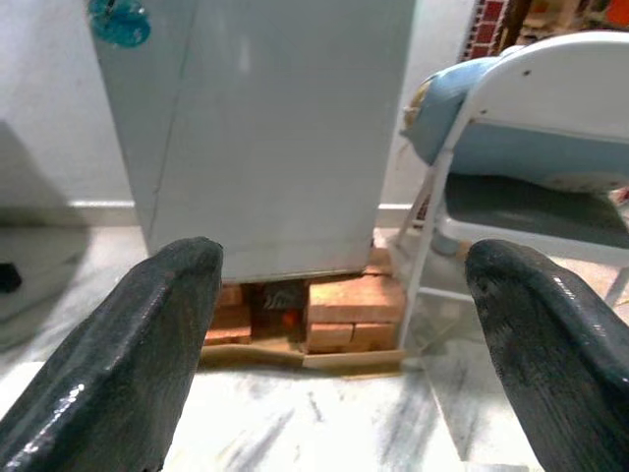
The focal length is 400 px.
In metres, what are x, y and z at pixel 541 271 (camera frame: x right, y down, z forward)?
(0.043, 0.008, 0.075)

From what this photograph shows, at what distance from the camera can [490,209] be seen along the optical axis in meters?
0.784

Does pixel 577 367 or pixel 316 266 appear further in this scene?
pixel 316 266

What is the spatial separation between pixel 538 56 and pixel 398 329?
59.8 cm

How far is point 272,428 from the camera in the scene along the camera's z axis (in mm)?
804

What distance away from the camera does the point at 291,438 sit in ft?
2.606

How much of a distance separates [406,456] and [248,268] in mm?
487

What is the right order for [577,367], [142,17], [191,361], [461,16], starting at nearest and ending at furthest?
1. [577,367]
2. [191,361]
3. [142,17]
4. [461,16]

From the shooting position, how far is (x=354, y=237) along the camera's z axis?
821 mm

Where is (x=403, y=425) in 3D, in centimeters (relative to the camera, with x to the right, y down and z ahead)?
(18.4, 40.7, 82.8)

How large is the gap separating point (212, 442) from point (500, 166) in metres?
0.799

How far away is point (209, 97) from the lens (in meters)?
0.586

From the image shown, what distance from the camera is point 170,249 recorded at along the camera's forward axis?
8.6 centimetres

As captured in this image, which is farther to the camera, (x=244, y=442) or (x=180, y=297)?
(x=244, y=442)

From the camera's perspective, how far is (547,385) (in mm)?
70

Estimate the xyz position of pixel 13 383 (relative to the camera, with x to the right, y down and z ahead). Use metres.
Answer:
(-0.630, 0.320, 0.827)

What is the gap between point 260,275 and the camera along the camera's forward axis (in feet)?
2.723

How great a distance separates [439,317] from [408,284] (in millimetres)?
234

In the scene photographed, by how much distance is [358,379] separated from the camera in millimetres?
900

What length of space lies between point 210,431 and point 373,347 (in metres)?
0.385

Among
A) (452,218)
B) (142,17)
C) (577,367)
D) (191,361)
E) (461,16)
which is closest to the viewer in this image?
(577,367)

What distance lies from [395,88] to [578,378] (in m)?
0.624
